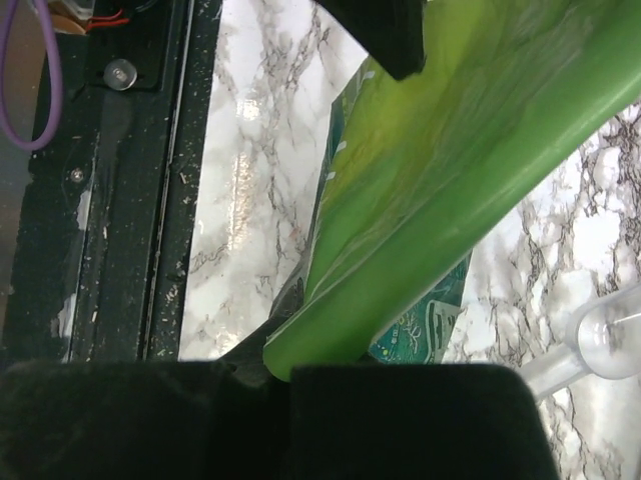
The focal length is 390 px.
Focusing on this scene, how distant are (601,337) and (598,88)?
1.101 ft

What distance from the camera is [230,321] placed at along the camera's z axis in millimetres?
346

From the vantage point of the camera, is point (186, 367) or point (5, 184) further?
point (5, 184)

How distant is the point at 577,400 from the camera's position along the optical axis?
1.097 feet

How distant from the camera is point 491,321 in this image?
1.119ft

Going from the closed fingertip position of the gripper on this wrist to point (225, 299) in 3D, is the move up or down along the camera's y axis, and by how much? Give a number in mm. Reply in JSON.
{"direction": "down", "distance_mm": 31}

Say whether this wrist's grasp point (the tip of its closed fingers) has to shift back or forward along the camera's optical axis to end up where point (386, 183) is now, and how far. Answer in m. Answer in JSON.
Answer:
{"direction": "back", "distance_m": 0.028}

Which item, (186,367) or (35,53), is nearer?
(186,367)

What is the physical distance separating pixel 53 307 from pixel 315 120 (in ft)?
0.950

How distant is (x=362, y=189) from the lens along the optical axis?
12.6cm

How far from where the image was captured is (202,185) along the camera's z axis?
1.164 ft

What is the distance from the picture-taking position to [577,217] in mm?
347

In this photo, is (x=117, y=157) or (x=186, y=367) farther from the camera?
(x=117, y=157)

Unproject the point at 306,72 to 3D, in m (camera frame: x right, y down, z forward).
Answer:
(-0.015, -0.158, 0.363)

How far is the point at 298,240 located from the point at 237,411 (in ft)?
1.002

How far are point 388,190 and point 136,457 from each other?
10.0 cm

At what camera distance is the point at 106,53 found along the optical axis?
36.3cm

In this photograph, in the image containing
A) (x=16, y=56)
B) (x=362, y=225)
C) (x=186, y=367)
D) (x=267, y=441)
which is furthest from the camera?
(x=16, y=56)

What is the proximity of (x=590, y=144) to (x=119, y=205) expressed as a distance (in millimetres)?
432

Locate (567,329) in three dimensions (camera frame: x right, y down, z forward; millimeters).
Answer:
(200, 72, 319)

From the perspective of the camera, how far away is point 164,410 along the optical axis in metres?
0.032

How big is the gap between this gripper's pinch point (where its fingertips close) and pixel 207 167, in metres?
0.247

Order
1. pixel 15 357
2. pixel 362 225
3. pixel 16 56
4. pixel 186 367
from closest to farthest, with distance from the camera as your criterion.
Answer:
pixel 186 367, pixel 362 225, pixel 15 357, pixel 16 56

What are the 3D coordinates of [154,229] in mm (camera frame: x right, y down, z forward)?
(-154, -12, 358)

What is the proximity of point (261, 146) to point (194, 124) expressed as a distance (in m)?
0.068

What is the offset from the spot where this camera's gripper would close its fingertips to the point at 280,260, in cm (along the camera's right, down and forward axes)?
(-3.1, -0.3, 20.0)

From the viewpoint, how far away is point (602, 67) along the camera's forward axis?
62 mm
